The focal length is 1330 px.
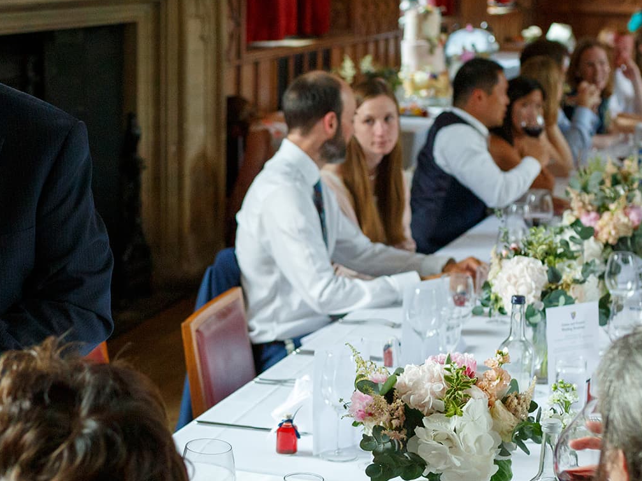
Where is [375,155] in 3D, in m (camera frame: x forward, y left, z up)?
(4.95, -0.20, 0.31)

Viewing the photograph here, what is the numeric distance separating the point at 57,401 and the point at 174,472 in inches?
5.1

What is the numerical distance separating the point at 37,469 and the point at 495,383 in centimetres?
108

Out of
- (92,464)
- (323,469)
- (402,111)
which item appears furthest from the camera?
(402,111)

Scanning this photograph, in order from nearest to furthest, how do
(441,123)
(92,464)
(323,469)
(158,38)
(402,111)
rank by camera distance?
(92,464) < (323,469) < (441,123) < (158,38) < (402,111)

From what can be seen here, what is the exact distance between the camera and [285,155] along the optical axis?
422cm

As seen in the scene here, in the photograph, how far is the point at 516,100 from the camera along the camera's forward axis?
6301 mm

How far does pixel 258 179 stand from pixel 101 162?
2.98 meters

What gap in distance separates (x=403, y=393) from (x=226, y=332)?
5.11 feet

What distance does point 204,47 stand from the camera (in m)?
7.72

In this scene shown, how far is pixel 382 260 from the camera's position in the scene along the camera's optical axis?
4.63m

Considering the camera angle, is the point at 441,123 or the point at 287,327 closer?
the point at 287,327

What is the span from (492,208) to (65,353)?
4.40m

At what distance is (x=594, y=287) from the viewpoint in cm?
346

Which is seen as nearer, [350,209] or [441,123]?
[350,209]

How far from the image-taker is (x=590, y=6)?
55.6 ft

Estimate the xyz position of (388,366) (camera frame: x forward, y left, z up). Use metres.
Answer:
(2.86, -0.15, -0.27)

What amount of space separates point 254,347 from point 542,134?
270 cm

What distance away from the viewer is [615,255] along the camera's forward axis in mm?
3916

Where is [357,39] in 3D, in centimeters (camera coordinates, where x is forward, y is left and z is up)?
(1068, -29, 158)

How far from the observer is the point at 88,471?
3.90ft

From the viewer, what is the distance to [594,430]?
2.21m
